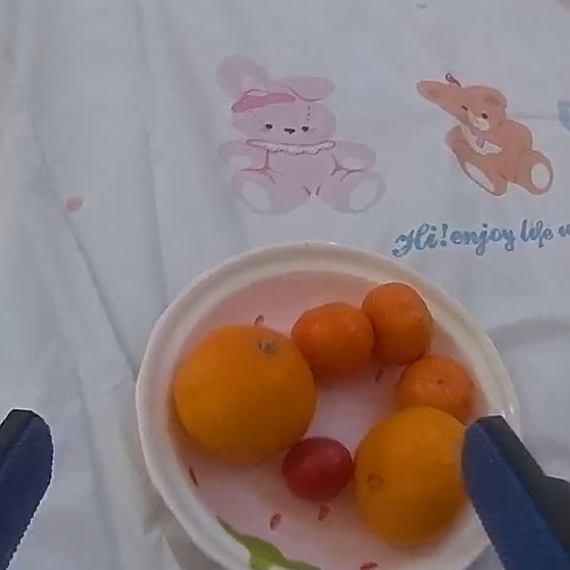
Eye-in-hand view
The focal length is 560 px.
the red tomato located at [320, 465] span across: 3.1 centimeters
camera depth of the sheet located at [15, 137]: 34.1 centimeters
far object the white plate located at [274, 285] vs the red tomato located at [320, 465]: the white plate
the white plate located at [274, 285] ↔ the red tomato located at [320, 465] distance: 10.7 centimeters
